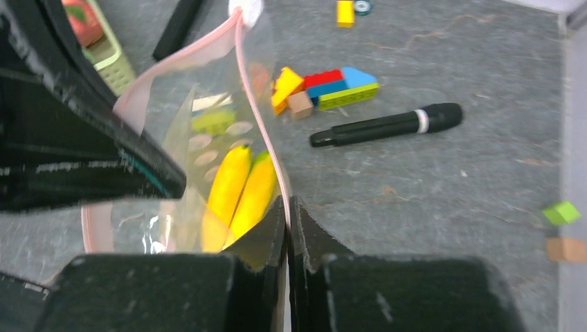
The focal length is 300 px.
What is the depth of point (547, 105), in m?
0.50
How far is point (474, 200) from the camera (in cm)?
44.8
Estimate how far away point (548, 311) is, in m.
0.40
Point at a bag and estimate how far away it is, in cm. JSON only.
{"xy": [141, 231], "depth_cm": 42.2}
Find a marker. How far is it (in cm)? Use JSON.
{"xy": [439, 117], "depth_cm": 44.3}
